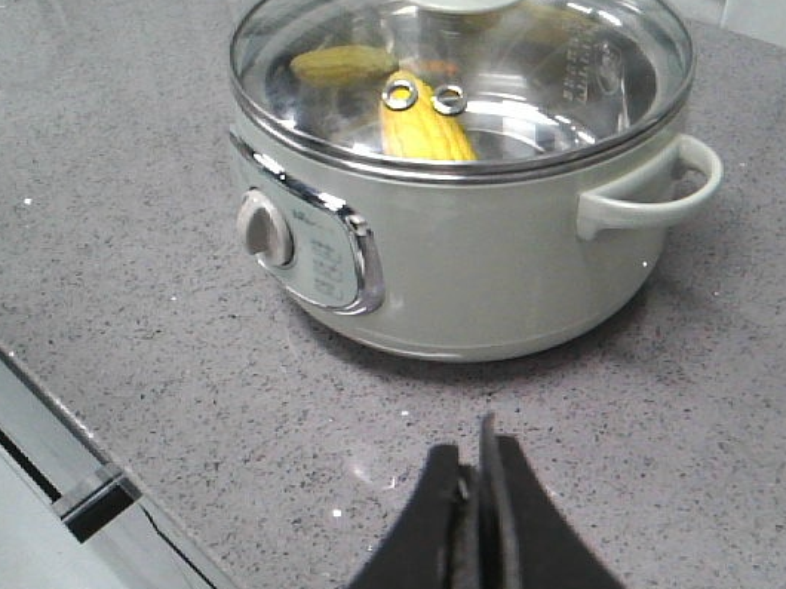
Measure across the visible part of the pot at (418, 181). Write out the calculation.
Real size ~ 22.5 cm
Edges: (238, 159), (718, 159)
Size in pixels = 718 - 238 = 480 px
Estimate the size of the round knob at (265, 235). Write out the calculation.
Real size ~ 3.8 cm
Edges: (245, 195), (281, 266)
Size in pixels = sqrt((281 - 245)**2 + (266 - 195)**2) = 80 px
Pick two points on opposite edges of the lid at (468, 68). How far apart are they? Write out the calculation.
Real size ~ 22.7 cm
Edges: (232, 68), (691, 68)
Size in pixels = 691 - 232 = 459 px
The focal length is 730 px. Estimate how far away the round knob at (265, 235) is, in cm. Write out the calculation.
Depth = focal length * real size / size in pixels = 730 * 3.8 / 80 = 34.7 cm
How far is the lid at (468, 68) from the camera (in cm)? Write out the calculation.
Depth = focal length * real size / size in pixels = 730 * 22.7 / 459 = 36.1 cm
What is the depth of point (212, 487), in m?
0.352
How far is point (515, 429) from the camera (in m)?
0.375
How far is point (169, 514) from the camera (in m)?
0.343
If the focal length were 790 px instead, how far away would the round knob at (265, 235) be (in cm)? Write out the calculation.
Depth = focal length * real size / size in pixels = 790 * 3.8 / 80 = 37.5 cm
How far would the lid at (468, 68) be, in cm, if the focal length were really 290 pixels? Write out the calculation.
Depth = focal length * real size / size in pixels = 290 * 22.7 / 459 = 14.3 cm
